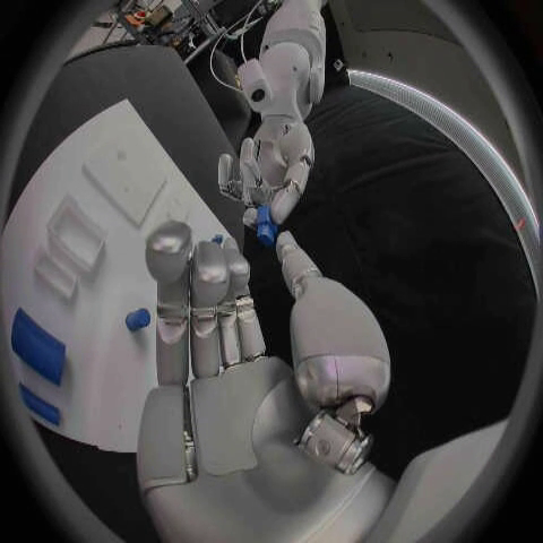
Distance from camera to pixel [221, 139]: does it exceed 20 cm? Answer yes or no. Yes.
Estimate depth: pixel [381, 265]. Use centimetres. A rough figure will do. Somewhere near 60 cm.
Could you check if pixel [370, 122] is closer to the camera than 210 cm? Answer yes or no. Yes.
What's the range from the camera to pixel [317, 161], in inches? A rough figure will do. Around 41 in.
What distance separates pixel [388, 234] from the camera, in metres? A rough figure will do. Pixel [388, 234] sits about 0.62 m away.
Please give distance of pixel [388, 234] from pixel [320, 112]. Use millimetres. They're about 1453 mm apart.
